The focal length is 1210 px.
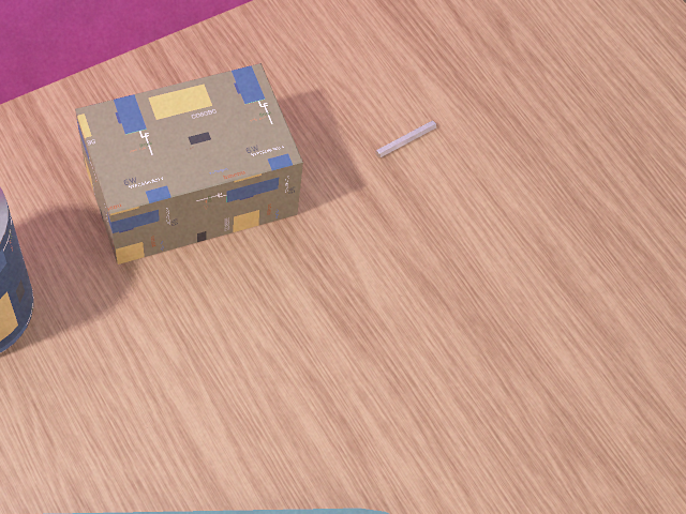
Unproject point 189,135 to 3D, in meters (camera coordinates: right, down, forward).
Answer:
(-0.091, -0.072, 0.717)

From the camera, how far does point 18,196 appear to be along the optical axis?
0.758 meters

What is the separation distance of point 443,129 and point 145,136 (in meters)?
0.209

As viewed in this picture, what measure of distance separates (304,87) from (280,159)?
0.390 feet

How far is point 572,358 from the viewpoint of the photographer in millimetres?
738

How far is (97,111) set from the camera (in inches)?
28.32

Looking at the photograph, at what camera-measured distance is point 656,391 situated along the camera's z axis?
2.404ft

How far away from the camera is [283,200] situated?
2.450 ft

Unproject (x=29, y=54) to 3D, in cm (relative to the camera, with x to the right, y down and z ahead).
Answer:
(-25.3, -16.4, 97.3)

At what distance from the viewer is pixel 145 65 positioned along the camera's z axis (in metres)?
0.815

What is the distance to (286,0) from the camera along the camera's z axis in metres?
0.854

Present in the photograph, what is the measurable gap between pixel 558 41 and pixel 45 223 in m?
0.377

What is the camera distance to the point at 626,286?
766mm

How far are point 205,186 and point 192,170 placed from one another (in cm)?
1.3

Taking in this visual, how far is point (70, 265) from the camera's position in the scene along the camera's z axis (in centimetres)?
73.8

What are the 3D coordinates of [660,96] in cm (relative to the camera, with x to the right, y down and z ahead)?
(21.9, -11.0, 84.2)
